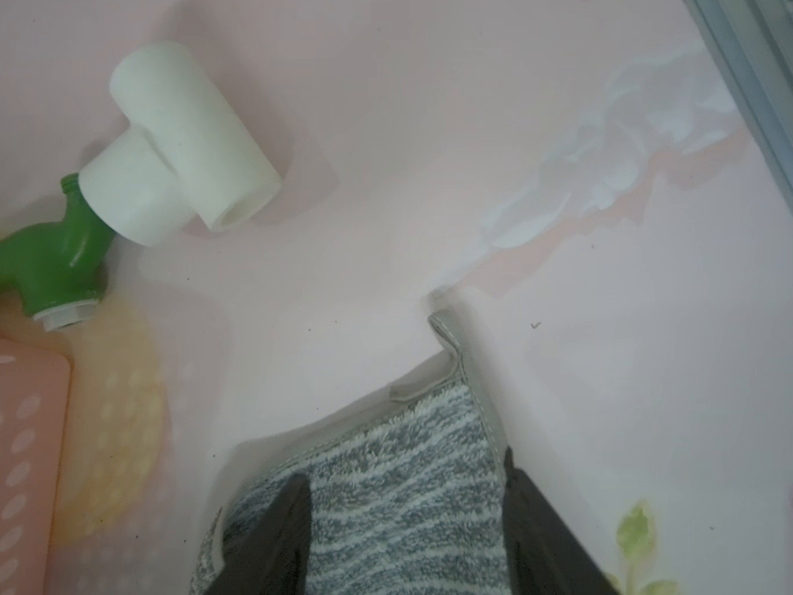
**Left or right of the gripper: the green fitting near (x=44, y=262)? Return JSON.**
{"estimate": "left"}

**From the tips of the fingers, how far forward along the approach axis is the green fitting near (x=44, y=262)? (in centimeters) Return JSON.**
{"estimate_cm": 8.8}

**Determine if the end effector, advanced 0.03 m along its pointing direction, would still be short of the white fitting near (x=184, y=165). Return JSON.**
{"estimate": true}

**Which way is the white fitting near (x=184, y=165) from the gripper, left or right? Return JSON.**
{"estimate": "left"}

